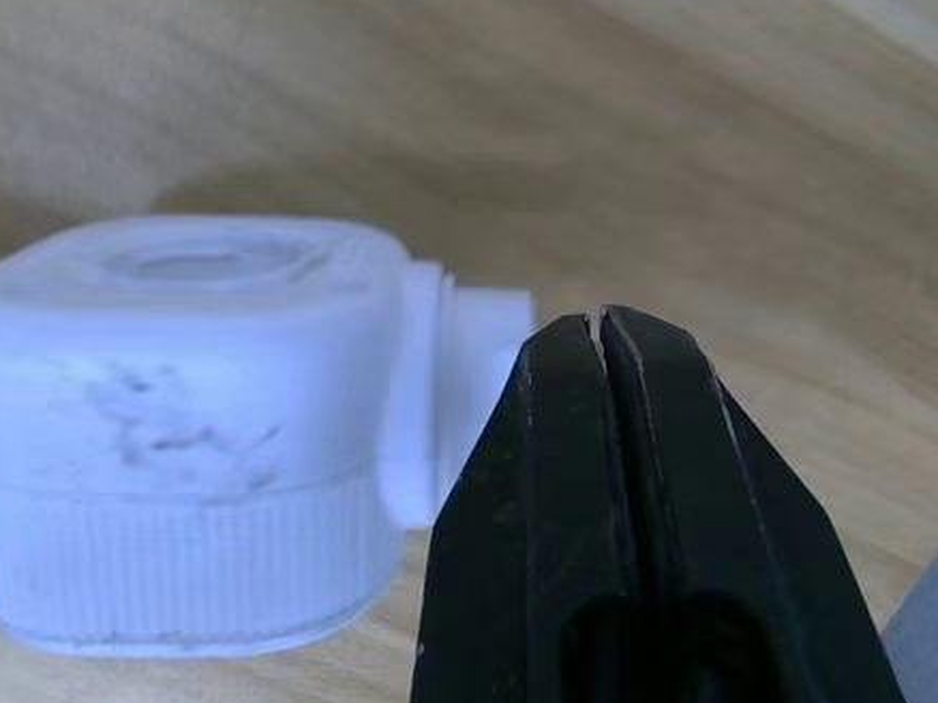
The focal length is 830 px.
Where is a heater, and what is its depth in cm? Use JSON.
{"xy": [176, 423], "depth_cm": 8.3}
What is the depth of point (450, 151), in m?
0.132
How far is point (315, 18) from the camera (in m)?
0.125
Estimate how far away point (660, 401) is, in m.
0.072
